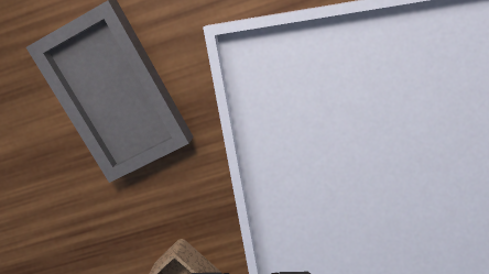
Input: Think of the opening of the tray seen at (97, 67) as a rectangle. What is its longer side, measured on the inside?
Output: about 8.3 centimeters
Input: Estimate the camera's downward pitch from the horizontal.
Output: about 73°
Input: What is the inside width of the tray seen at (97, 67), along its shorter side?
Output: about 4.5 centimeters
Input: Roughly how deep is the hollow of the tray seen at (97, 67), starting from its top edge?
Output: about 0.8 centimeters
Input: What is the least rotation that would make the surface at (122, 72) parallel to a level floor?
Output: about 0°
